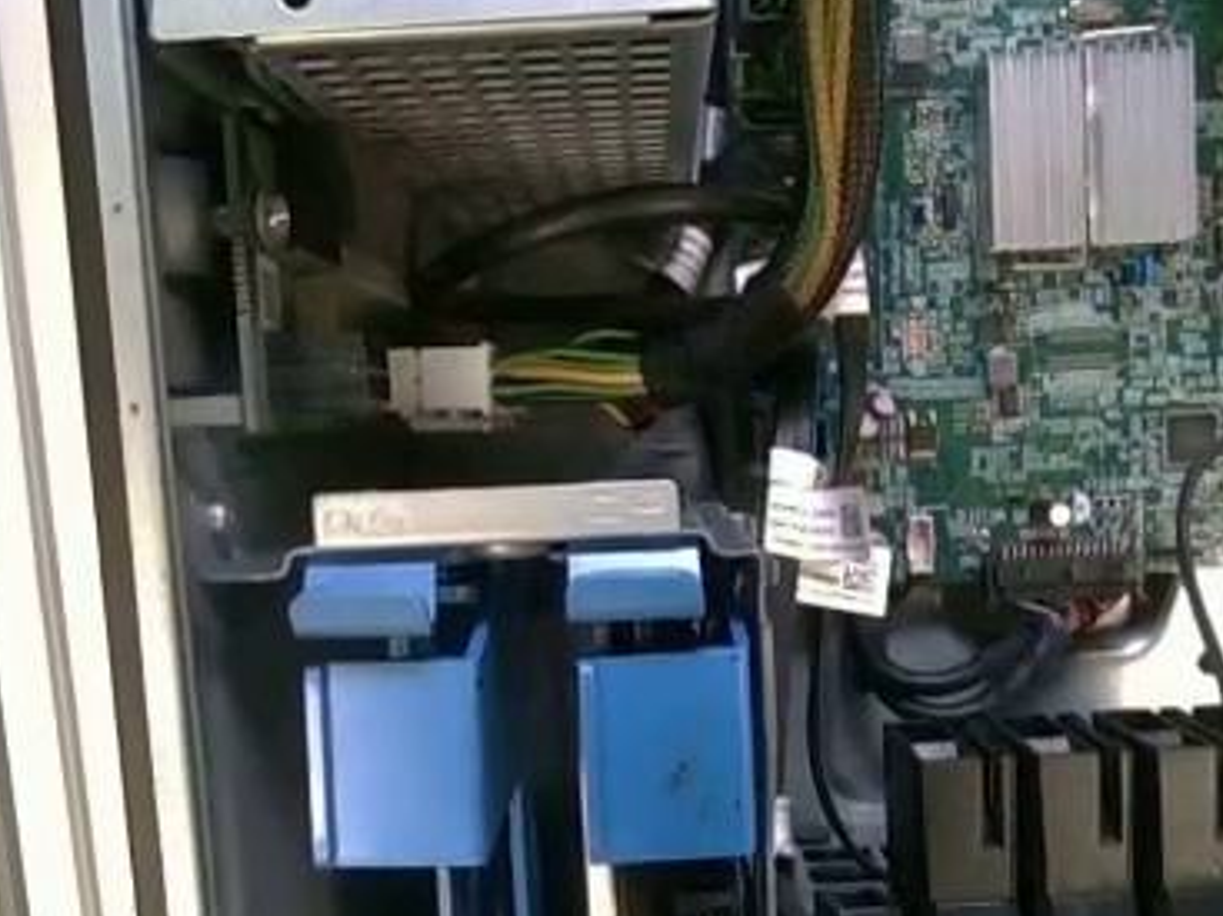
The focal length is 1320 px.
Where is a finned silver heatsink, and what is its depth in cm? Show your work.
Pixel: (1091, 118)
Edge pixels: (1086, 38), (1092, 248)
Size in pixels = sqrt((1092 - 1086)^2 + (248 - 38)^2) = 210 px
Real size ≈ 4.5 cm
Depth = focal length * real size / size in pixels = 1320 * 4.5 / 210 = 28.3 cm
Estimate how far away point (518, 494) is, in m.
0.159
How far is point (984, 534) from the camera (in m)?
0.298
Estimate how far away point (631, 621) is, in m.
0.165
